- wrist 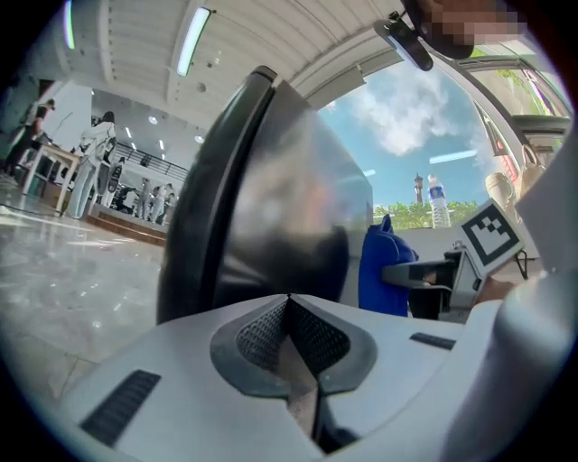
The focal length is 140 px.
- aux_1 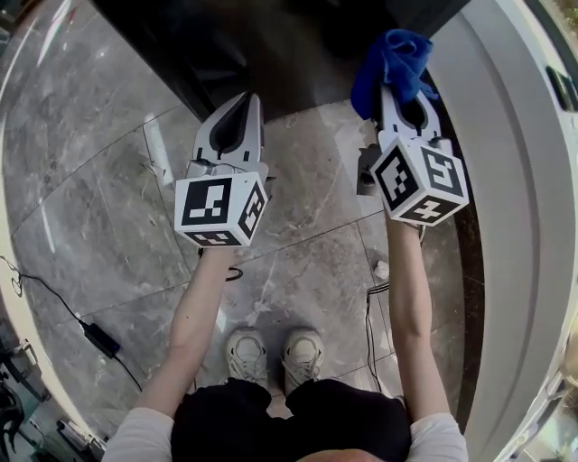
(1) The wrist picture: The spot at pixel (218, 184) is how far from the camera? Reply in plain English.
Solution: 0.091 m or so.
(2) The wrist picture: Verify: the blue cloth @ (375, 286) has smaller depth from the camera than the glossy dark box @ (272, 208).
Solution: no
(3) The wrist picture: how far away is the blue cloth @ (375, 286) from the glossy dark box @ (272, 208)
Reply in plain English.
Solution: approx 0.198 m
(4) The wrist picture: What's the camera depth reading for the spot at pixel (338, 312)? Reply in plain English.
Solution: That's 0.082 m.
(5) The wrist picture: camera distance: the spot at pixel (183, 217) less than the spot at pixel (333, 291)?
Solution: yes
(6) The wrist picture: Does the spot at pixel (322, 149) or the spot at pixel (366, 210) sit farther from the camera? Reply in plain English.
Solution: My answer is the spot at pixel (366, 210).
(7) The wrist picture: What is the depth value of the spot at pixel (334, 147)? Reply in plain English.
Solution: Maybe 0.211 m.
